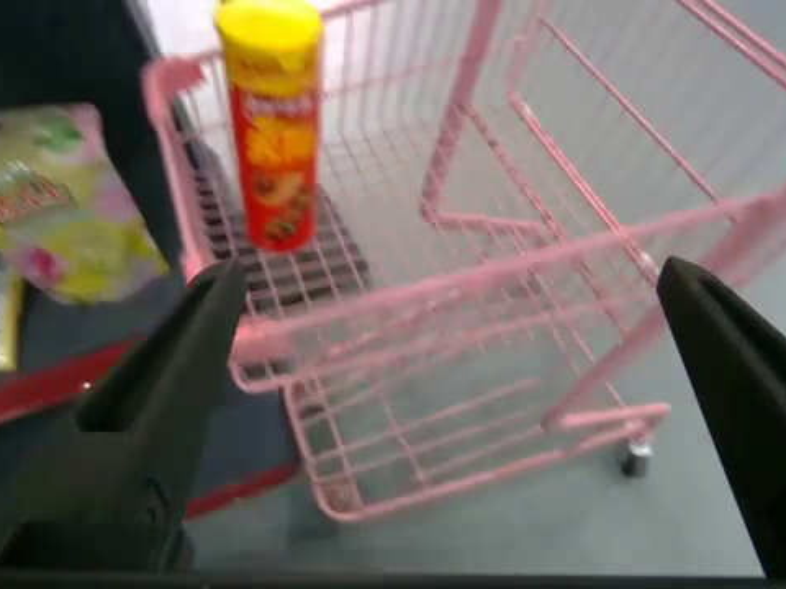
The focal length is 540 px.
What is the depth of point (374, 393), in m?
1.005
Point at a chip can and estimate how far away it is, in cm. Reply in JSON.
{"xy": [269, 30], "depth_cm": 34.2}
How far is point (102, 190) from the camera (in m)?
0.501
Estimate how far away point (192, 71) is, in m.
0.476
